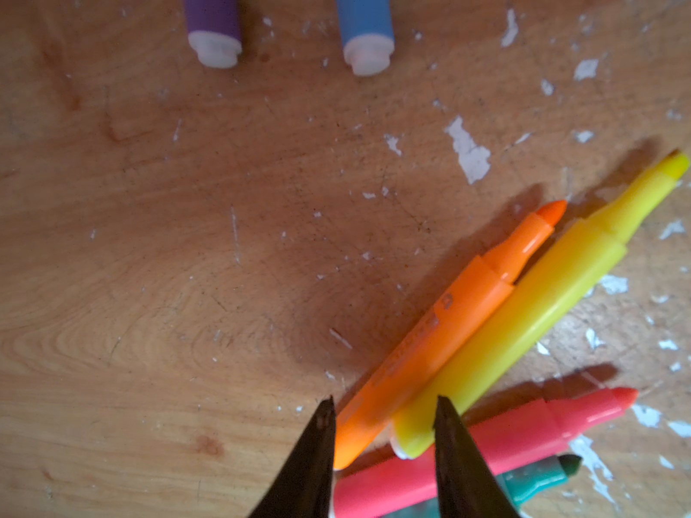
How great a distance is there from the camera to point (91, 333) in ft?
0.542

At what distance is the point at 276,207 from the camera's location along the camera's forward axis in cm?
11.6

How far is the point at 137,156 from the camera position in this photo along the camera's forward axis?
130 millimetres

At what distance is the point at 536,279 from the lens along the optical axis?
0.270ft

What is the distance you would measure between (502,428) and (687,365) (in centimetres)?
6.2

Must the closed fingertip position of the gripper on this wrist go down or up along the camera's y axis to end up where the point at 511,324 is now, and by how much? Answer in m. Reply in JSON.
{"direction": "up", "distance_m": 0.029}

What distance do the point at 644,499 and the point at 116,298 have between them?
0.234 metres

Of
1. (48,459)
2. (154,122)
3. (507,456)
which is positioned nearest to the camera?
(507,456)

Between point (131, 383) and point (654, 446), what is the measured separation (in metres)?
0.229

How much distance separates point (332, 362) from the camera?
0.407 feet

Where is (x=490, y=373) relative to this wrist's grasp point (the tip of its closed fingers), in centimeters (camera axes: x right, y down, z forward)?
(3.7, -1.3, -0.4)

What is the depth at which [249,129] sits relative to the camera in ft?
0.366

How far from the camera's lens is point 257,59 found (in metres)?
0.104

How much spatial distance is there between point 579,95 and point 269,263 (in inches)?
4.64

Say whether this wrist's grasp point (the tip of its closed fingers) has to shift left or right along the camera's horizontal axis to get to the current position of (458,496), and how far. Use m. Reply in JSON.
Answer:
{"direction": "right", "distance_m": 0.017}

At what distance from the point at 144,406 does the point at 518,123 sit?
8.21 inches

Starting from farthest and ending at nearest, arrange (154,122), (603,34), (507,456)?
(154,122), (507,456), (603,34)

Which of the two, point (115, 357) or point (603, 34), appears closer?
point (603, 34)

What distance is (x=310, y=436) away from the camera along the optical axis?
80mm

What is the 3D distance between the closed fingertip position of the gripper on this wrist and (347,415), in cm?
2.5

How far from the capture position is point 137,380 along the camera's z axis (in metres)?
0.163

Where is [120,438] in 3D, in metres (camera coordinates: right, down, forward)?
(-0.122, 0.092, 0.179)

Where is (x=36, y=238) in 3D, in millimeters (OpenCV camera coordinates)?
(-148, -10, 160)

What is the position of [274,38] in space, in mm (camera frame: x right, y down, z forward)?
(-23, -71, 101)

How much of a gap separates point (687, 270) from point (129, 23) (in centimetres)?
20.8

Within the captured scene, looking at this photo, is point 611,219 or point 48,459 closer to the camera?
point 611,219

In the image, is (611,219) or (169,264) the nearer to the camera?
(611,219)
